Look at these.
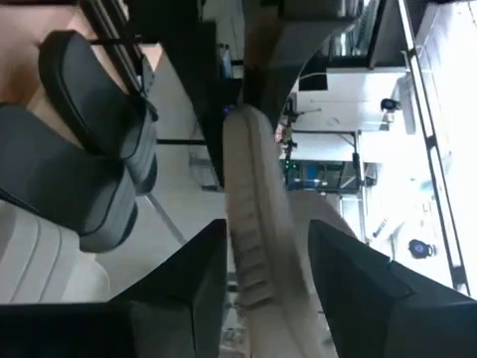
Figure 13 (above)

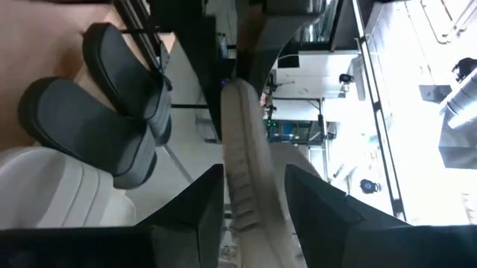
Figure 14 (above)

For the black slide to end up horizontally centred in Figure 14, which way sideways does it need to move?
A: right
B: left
A

